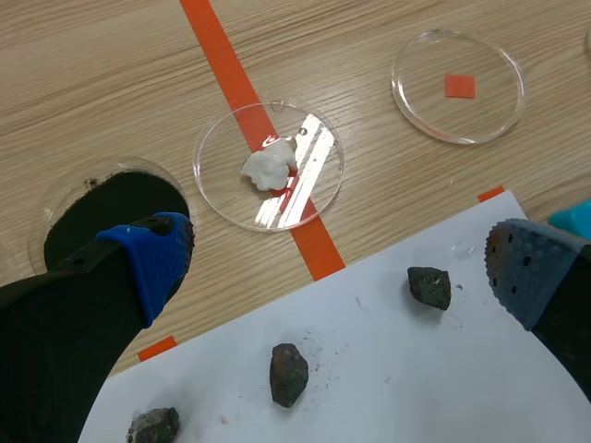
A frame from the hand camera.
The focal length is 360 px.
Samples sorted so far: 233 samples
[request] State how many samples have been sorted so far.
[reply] So far, 233 samples have been sorted.
[request] Estimate depth: the petri dish @ (213, 185). [centimeters]
[reply] Approximately 22.1 cm.
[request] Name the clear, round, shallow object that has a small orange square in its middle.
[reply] A petri dish.
[request] How far is the surface at (369, 200) from where the picture was taken? [centimeters]
[reply] Approximately 22.2 cm.
[request] What is the direct line distance between the surface at (353, 368) and the surface at (369, 200)? [centimeters]
[reply] Approximately 9.7 cm.
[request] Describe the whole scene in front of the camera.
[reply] A wood-grain tabletop holds several clear round dishes, one with a white lump, one with a small orange square and one with dark powder. A white sheet with dark, rough rocks lies in the lower part of the view, and strips of orange tape are stuck to the table. Black gripper fingers with blue parts reach in from the left and right edges.
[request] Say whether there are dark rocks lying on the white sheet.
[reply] Yes, there are dark rocks on the white sheet.
[request] Measure how far the petri dish @ (213, 185) and the surface at (353, 397) are from each other. [centimeters]
[reply] Approximately 14.3 cm.
